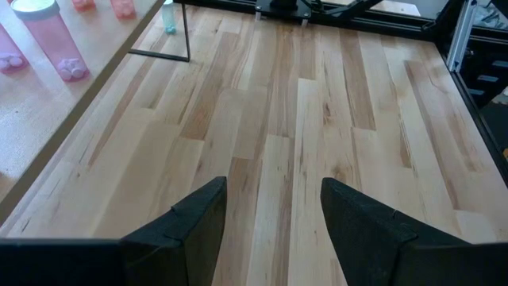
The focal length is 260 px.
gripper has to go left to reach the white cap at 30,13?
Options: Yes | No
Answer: Yes
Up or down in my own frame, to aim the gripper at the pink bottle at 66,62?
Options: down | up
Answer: up
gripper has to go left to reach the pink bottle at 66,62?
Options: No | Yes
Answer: Yes
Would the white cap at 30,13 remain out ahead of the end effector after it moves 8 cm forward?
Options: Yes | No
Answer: Yes
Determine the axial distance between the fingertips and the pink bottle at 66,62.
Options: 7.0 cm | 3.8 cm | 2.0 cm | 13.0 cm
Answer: 13.0 cm
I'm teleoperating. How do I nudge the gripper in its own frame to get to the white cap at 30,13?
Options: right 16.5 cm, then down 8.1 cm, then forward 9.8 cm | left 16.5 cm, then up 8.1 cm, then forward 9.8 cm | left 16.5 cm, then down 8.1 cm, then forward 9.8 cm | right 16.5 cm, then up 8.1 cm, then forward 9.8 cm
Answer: left 16.5 cm, then up 8.1 cm, then forward 9.8 cm
